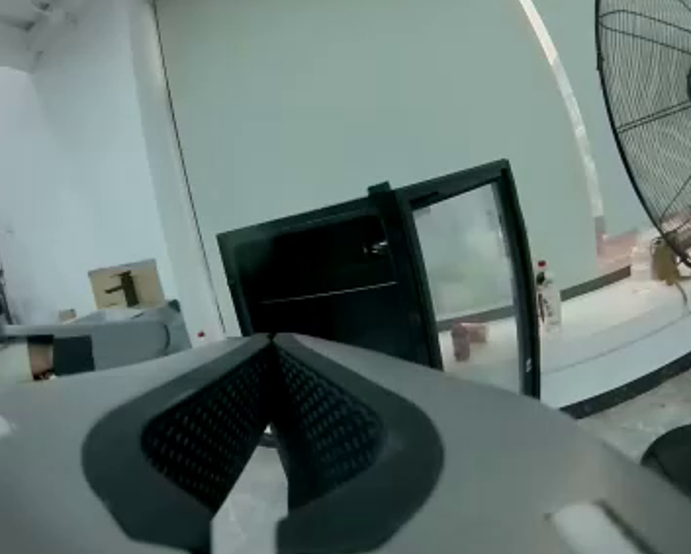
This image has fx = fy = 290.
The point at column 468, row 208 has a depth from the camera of 0.57 metres.
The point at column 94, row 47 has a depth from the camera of 0.92 metres.
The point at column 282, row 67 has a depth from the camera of 0.97 metres.
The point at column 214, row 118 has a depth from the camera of 1.10 metres.
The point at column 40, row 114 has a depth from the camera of 1.14 metres.
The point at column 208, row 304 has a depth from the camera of 1.32 metres.
